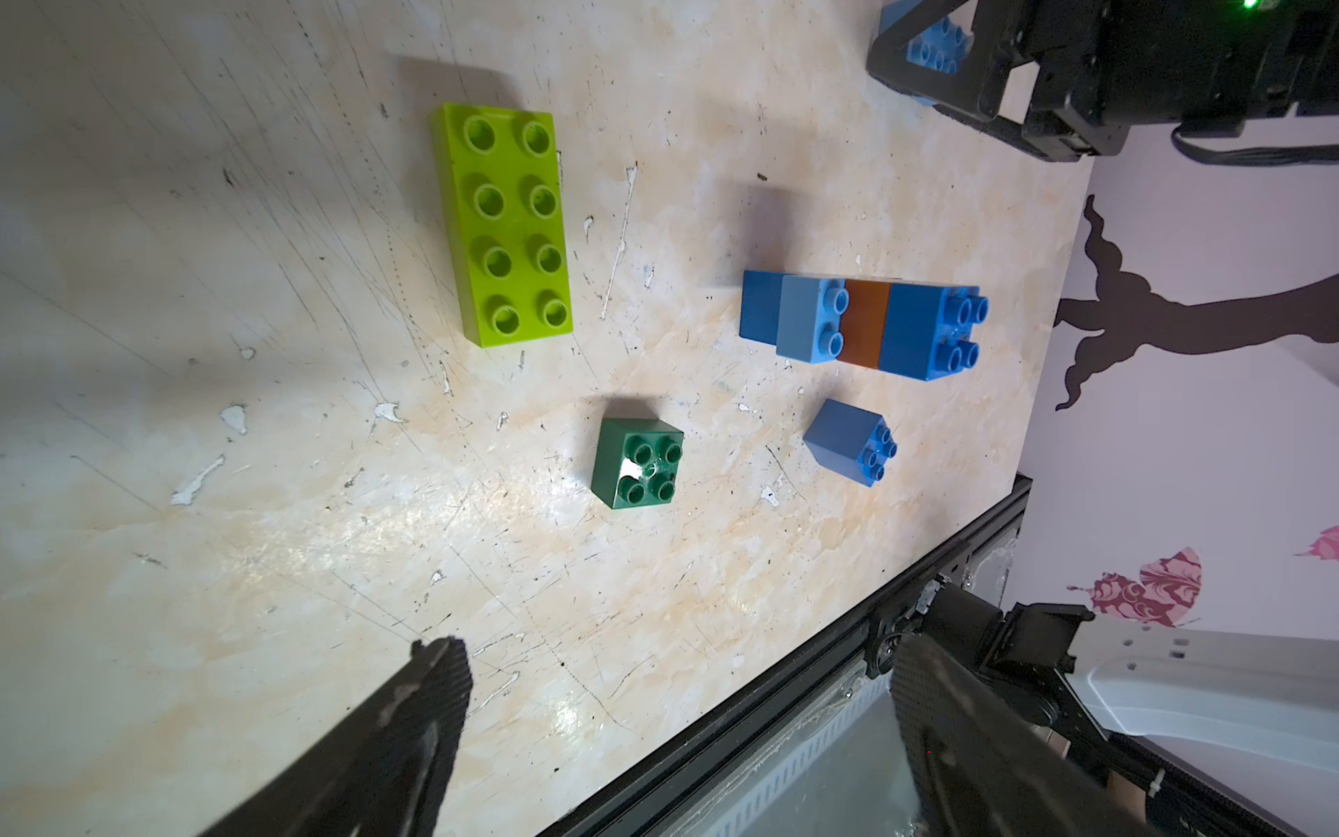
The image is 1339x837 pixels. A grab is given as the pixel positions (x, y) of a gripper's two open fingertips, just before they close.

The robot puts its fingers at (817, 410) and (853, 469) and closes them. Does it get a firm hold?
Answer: Yes

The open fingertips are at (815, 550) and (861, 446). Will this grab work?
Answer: No

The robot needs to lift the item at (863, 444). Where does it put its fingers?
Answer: [[815, 482], [859, 395]]

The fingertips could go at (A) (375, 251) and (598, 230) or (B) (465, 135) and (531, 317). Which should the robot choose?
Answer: A

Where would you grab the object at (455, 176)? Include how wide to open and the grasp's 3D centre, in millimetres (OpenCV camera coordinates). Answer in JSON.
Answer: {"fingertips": [[408, 236], [576, 230]], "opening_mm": 54, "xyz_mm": [-57, -52, 153]}

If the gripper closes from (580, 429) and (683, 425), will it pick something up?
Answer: Yes

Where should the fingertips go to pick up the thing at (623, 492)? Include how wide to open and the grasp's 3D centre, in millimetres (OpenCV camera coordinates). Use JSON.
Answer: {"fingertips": [[547, 467], [696, 453]], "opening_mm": 79, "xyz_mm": [-20, 24, 208]}

